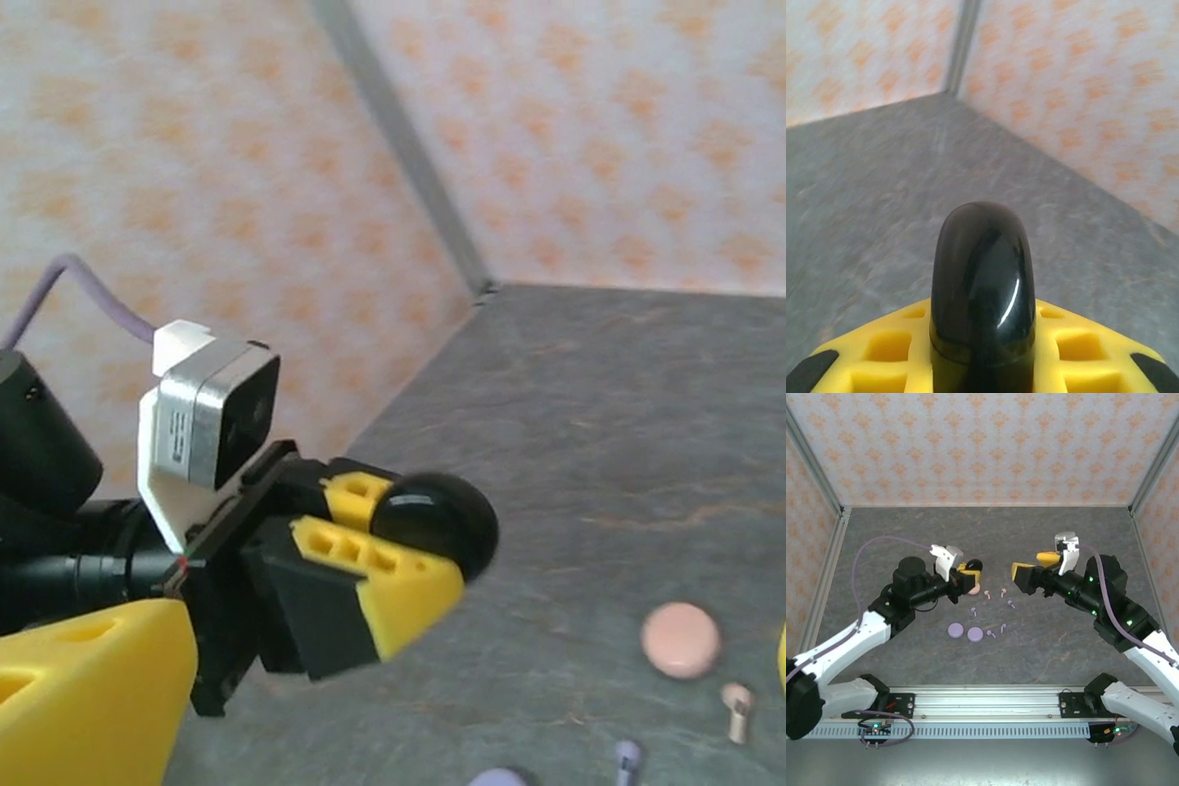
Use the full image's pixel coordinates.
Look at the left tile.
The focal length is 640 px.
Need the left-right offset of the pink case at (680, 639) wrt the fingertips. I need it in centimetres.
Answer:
Right 13.0 cm
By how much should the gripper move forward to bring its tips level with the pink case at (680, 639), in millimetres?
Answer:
Approx. 239 mm
